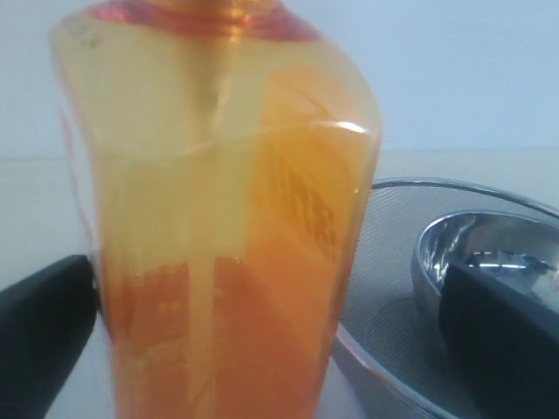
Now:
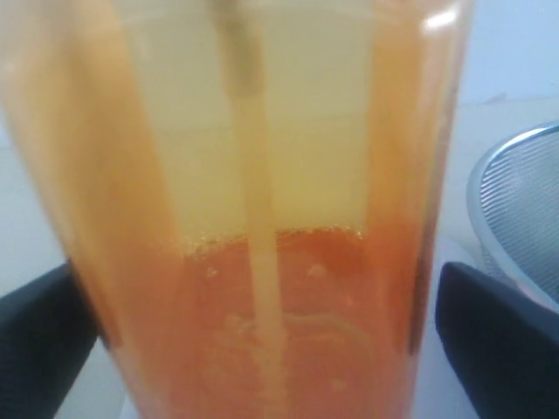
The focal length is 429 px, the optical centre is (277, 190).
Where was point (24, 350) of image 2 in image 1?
on the gripper
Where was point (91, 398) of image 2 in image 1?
out of view
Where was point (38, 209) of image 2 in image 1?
out of view
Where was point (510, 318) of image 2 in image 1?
on the gripper
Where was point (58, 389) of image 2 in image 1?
on the gripper
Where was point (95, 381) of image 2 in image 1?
out of view
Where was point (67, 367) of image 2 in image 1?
on the gripper
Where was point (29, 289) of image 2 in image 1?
on the gripper
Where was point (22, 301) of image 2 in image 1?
on the gripper
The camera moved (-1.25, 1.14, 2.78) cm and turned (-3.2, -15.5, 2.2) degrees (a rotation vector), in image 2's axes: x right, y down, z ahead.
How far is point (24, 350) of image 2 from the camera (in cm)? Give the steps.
Same point in image 1: it moves with the camera, so can't triangulate
Depth ~ 8.6 cm
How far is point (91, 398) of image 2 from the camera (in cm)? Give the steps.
Same point in image 1: out of view, so can't triangulate
Depth ~ 23.0 cm
